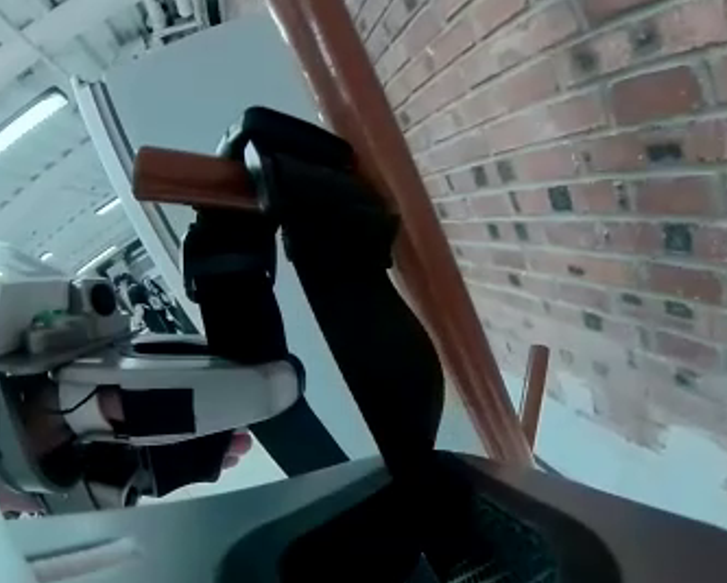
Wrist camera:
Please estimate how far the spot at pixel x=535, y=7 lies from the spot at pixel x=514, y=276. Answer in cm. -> About 49.2 centimetres, straight-line.
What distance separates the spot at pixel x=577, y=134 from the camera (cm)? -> The spot at pixel x=577, y=134 sits about 34.7 centimetres away.
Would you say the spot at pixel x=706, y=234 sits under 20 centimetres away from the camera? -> No.
